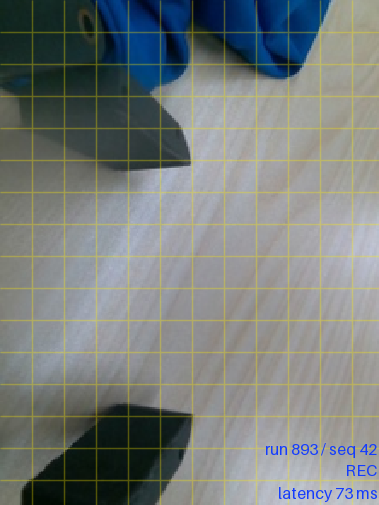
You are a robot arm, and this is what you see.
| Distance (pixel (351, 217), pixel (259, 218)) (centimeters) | 5.6 |
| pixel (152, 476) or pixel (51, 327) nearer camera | pixel (152, 476) |
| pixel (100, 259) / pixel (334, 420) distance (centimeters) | 12.8 |
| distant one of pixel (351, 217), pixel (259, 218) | pixel (351, 217) |
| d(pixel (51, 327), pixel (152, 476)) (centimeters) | 4.8 |
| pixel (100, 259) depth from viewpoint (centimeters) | 10.3 |
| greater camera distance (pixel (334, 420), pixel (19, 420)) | pixel (334, 420) |
